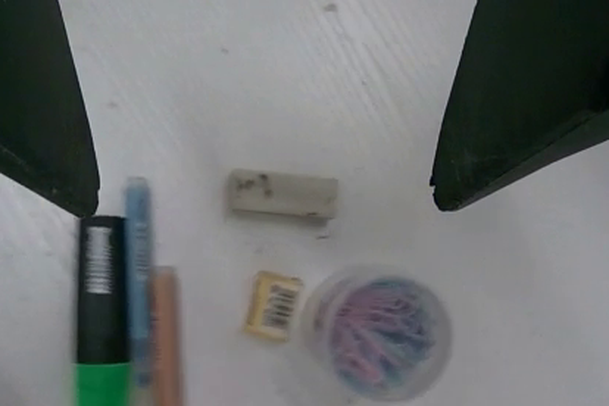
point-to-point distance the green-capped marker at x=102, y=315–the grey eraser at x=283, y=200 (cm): 10.6
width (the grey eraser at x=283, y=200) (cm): 2.7
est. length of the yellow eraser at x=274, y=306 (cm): 3.2
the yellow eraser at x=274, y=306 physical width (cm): 2.2
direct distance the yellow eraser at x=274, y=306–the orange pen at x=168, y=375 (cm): 6.4
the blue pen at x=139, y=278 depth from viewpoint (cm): 28.9
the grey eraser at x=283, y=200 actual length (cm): 5.6
